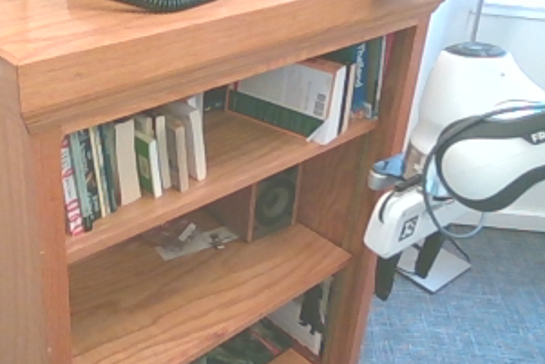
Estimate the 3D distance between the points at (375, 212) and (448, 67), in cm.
18.7
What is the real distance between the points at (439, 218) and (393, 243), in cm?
9.3
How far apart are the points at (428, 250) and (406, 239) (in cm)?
11.9
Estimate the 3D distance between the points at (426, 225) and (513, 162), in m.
0.23
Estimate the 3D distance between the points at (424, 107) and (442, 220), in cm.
17.4
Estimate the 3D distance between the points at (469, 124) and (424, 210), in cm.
19.3
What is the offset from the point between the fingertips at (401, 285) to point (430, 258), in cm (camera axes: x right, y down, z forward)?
4.0, -3.7, 0.1
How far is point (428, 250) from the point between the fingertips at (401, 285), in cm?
5.9
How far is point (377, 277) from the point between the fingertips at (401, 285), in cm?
6.1
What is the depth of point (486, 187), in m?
0.72
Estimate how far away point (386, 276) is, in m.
0.93
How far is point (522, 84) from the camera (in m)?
0.79
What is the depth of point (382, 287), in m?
0.95
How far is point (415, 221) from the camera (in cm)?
88.5
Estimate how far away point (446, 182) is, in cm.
74.7
